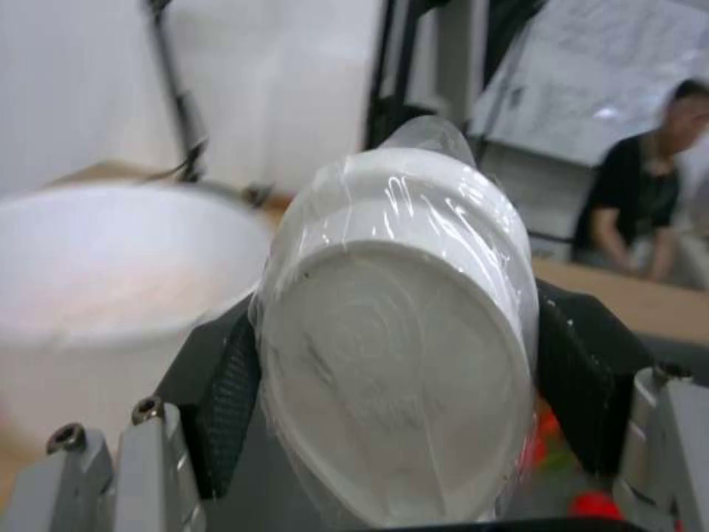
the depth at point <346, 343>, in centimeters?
~11.1 cm
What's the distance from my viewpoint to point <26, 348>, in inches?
~7.7 in
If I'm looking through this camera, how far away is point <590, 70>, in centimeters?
~241.3 cm
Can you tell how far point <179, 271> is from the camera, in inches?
~15.4 in
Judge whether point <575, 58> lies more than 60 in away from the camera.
yes
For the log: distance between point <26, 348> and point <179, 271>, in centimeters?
~19.6 cm
